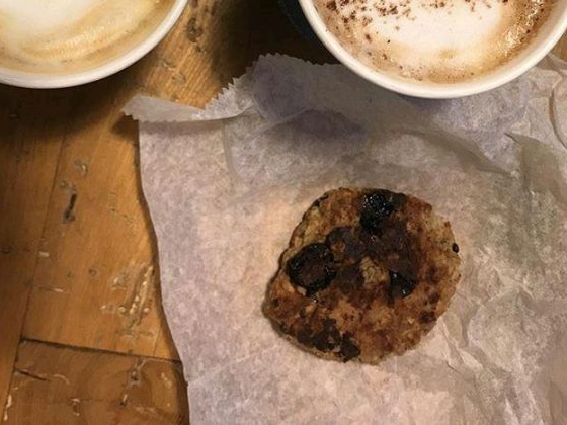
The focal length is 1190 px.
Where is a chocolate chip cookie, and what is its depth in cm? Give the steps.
Location: (363, 275)
Endpoints: (278, 328), (449, 225)
Span in pixels = sqrt((449 - 278)^2 + (328 - 225)^2) = 200 px
Actual span: about 6.7 cm
Depth = focal length * actual span / span in pixels = 1190 * 6.7 / 200 = 39.9 cm
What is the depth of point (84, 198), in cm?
39.6
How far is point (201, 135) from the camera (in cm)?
39.7
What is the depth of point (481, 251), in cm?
41.3
